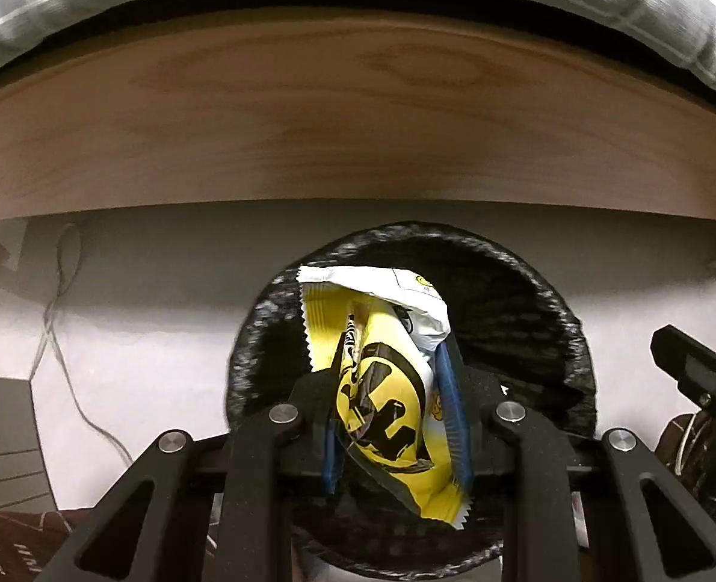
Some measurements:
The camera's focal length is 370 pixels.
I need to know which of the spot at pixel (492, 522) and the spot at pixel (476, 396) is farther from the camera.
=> The spot at pixel (492, 522)
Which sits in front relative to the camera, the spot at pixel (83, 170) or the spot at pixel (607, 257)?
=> The spot at pixel (83, 170)
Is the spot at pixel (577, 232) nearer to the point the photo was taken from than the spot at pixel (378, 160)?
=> No
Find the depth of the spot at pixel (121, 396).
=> Roughly 46.4 centimeters
